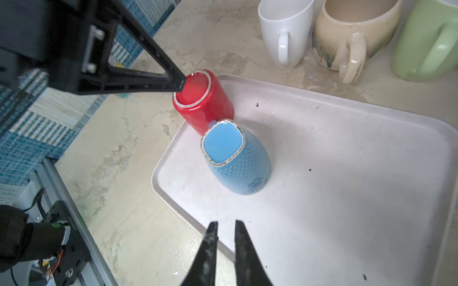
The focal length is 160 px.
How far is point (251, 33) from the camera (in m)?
0.405
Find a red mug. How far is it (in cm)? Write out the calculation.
Pixel: (202, 103)
Edges: (180, 114), (223, 89)
Span in pixels = sqrt((223 - 180)**2 + (114 - 89)**2) = 50 px
True span ~ 8.1 cm
Distance = focal length * true span / span in pixels = 160 * 8.1 / 50 = 25.9 cm
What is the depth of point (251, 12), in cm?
43.9
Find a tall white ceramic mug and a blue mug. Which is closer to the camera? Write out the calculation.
Tall white ceramic mug: pixel (296, 18), depth ~ 22.6 cm
Blue mug: pixel (234, 152), depth ~ 18.6 cm
Depths: 18.6 < 22.6
Closer: blue mug
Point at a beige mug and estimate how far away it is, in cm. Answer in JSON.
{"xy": [355, 26], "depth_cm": 19.9}
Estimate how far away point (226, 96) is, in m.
0.297
